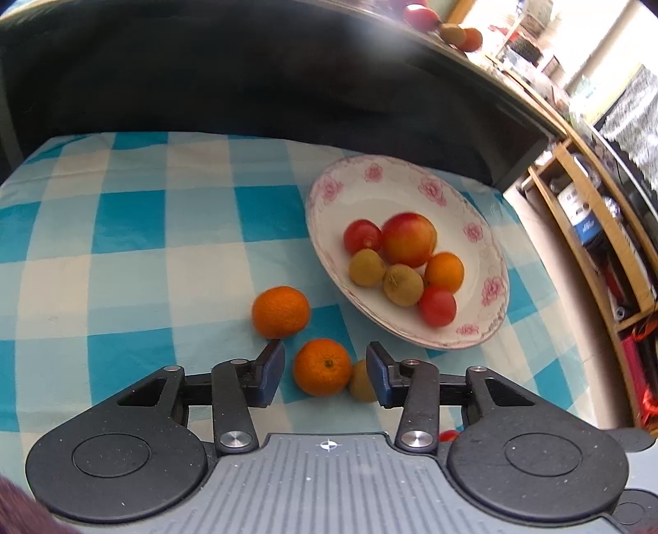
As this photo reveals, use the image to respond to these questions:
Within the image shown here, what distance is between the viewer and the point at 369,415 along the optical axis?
0.583ft

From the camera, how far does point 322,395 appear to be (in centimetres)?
16.4

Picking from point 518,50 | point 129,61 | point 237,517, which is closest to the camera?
point 237,517

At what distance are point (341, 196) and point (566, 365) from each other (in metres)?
0.298

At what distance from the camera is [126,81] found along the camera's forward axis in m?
0.174

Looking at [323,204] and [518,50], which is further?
[518,50]

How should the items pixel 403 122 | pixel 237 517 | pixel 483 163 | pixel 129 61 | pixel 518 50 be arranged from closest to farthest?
pixel 237 517
pixel 129 61
pixel 403 122
pixel 483 163
pixel 518 50

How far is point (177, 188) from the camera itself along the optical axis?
0.212 m

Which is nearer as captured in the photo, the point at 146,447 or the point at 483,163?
the point at 146,447

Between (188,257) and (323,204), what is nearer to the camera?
(188,257)

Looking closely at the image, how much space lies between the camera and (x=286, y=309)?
0.166 meters

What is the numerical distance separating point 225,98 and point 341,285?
0.625 feet

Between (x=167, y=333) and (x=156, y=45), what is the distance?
21.4 cm

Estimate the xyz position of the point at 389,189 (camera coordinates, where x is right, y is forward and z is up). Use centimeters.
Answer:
(5.7, 27.4, 8.2)

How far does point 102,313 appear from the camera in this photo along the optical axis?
146 mm

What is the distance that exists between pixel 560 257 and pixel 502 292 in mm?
1088

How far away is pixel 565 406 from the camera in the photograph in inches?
8.88

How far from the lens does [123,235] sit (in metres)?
0.176

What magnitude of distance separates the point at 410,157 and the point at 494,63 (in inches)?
61.49

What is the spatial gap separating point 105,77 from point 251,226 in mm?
192

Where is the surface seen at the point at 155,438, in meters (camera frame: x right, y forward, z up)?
(-0.040, 0.056, -0.038)

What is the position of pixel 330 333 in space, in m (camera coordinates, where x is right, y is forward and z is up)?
(0.001, 0.198, -0.037)

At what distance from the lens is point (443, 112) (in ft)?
0.867
